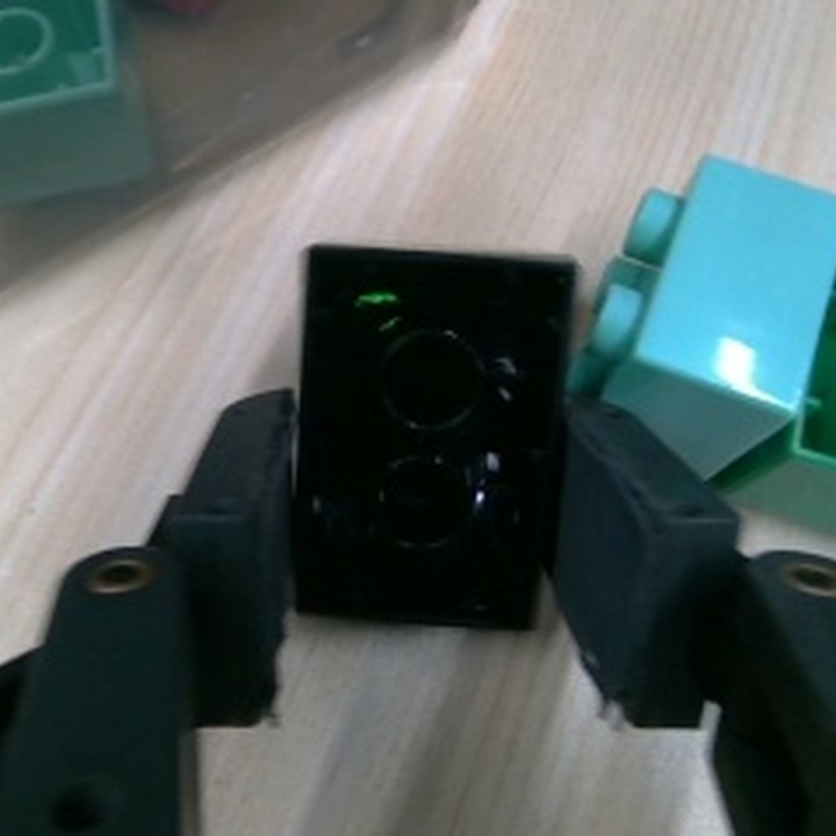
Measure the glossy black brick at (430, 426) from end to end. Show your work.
Real size ≈ 4.3 cm
Edge pixels: (417, 620), (442, 255)
Size in the image = √((442 - 417)² + (620 - 255)²) = 366 px
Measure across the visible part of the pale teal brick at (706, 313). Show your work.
Real size ≈ 2.5 cm
Edge pixels: (604, 280), (816, 350)
Size in the image = √((816 - 604)² + (350 - 280)²) = 223 px
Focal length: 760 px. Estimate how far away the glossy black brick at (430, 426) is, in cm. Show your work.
Distance = focal length × real size / size in the image = 760 × 4.3 / 366 = 8.9 cm
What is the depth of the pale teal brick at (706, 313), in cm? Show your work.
Distance = focal length × real size / size in the image = 760 × 2.5 / 223 = 8.5 cm
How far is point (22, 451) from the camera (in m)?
0.118
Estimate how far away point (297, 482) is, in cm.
8.8
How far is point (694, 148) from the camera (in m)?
0.135
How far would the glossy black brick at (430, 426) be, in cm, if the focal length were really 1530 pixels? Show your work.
Distance = focal length × real size / size in the image = 1530 × 4.3 / 366 = 18.0 cm
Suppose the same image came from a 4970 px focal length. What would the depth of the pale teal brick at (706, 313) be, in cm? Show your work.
Distance = focal length × real size / size in the image = 4970 × 2.5 / 223 = 55.7 cm
